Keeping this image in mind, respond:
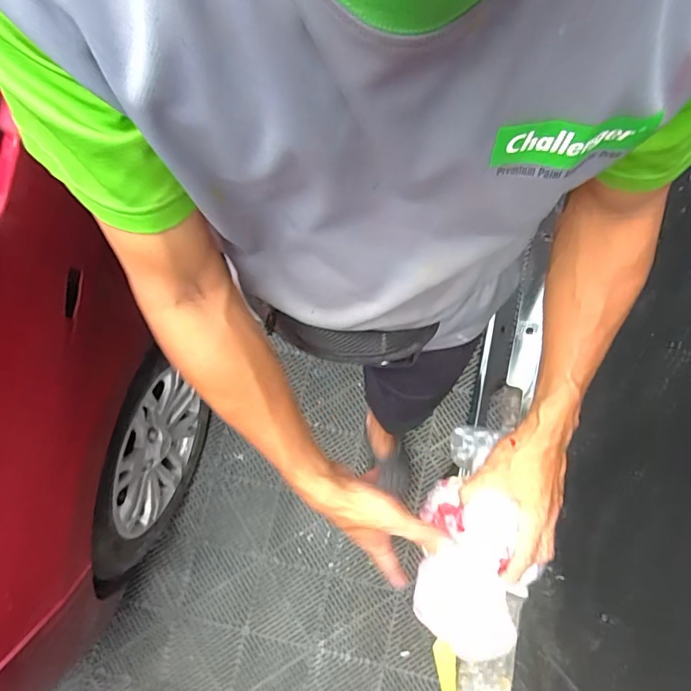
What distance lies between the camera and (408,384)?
2.471ft

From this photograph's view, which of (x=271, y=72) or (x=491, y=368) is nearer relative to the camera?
(x=271, y=72)

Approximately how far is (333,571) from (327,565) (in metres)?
0.023

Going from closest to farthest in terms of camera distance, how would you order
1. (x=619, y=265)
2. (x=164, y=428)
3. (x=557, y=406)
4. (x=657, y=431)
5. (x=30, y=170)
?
(x=619, y=265), (x=557, y=406), (x=30, y=170), (x=657, y=431), (x=164, y=428)

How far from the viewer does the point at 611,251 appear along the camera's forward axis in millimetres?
420

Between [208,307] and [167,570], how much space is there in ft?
4.002

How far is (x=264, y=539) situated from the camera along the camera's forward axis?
136.1 cm

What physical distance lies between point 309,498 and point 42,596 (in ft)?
1.799

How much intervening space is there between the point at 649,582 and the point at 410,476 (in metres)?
0.643

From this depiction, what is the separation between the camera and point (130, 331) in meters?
0.796

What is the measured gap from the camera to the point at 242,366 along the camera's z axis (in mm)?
406

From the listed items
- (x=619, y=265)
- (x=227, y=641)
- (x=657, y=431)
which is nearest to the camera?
(x=619, y=265)

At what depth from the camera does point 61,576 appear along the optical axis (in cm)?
74.0

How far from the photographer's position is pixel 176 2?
19.8cm

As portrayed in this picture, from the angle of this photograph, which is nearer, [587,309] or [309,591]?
[587,309]

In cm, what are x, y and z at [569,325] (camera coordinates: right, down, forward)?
(21.3, -1.9, 45.5)

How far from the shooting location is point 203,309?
0.390 m

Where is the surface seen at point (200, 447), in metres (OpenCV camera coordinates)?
(-0.414, 0.289, 1.362)

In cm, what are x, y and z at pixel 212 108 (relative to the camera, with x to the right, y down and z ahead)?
(-6.6, -11.8, 23.8)

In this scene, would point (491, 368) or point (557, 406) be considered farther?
point (491, 368)

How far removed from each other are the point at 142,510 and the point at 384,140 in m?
1.083

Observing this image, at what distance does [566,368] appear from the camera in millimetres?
459

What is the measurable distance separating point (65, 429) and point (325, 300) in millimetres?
491
